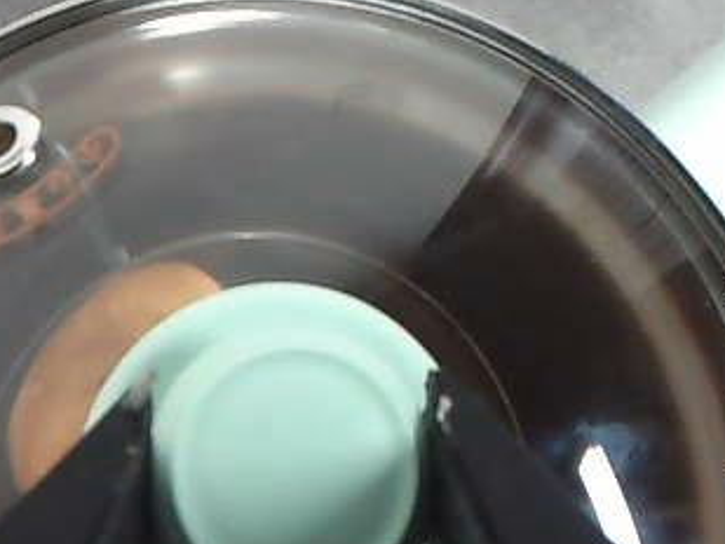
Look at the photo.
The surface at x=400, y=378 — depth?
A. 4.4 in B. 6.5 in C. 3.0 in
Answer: A.
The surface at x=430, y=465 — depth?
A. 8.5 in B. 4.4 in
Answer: B.
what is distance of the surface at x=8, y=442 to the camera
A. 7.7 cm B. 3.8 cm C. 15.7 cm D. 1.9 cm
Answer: C.
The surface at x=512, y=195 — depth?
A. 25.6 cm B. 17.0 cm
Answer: B.
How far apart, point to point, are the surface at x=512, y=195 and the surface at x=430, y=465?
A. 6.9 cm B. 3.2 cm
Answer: A.
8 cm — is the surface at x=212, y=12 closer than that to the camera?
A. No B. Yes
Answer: A.
